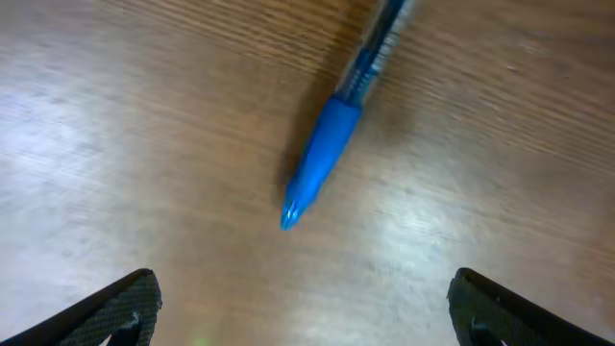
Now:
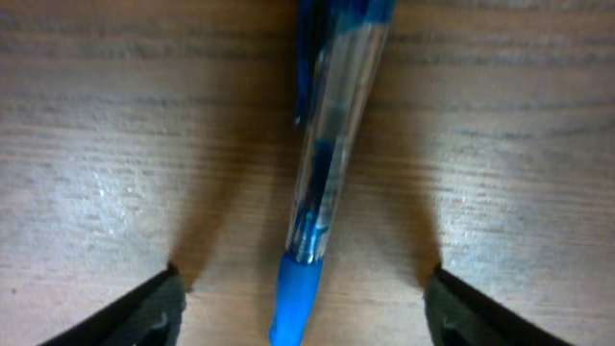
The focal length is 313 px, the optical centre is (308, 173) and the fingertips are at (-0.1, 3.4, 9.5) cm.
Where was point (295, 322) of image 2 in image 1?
[319, 170]
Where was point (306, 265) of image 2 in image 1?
[350, 105]
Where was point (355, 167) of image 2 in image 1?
[407, 33]
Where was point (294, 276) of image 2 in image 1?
[335, 117]
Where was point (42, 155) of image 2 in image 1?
out of view
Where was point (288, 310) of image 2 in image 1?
[318, 155]
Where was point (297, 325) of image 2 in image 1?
[319, 174]
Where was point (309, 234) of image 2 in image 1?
[364, 72]
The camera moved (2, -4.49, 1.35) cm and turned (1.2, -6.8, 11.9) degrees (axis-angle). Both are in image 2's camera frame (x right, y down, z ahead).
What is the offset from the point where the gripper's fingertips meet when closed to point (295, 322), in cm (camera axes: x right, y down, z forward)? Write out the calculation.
Match in image 1: (319, 170)
Lens distortion: small
Without the rotation = (319, 170) rotated by (-1.2, 6.8, -11.9) degrees = (356, 170)
Shift in y = 170 - 322 = -152 px
Pixels from centre = 170 - 173 = -3 px
Depth = (focal length * move down - pixels from centre * move ahead) / shift = (313 * (-4.49) - (-3) * 1.35) / (-152) = (-1405.37 - (-4.05)) / (-152) = -1401.32 / (-152) = 9.2 cm
Right of the camera = (x - centre x) * depth / focal length = (295 - 308) * 9.2 / 313 = -0.4 cm
Down from the camera = (y - centre y) * depth / focal length = (322 - 173) * 9.2 / 313 = 4.4 cm
Offset = (right, down, depth) - fingertips = (-0.4, 4.4, 9.2) - (-0.1, 3.4, 9.5) = (-0.3, 1.0, -0.3) cm
Would closing now pinch that exact spot? yes
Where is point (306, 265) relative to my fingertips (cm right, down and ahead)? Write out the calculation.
Match in image 1: (350, 105)
Lens distortion: small
Without the rotation = (350, 105) rotated by (-1.2, 6.8, -11.9) degrees = (373, 99)
Shift in y = 99 - 265 = -166 px
Pixels from centre = 99 - 173 = -74 px
Depth = (focal length * move down - pixels from centre * move ahead) / shift = (313 * (-4.49) - (-74) * 1.35) / (-166) = (-1405.37 - (-99.9)) / (-166) = -1305.47 / (-166) = 7.9 cm
Right of the camera = (x - centre x) * depth / focal length = (306 - 308) * 7.9 / 313 = -0.1 cm
Down from the camera = (y - centre y) * depth / focal length = (265 - 173) * 7.9 / 313 = 2.3 cm
Offset = (right, down, depth) - fingertips = (-0.1, 2.3, 7.9) - (-0.1, 3.4, 9.5) = (0.0, -1.1, -1.6) cm
Would closing now pinch that exact spot? maybe
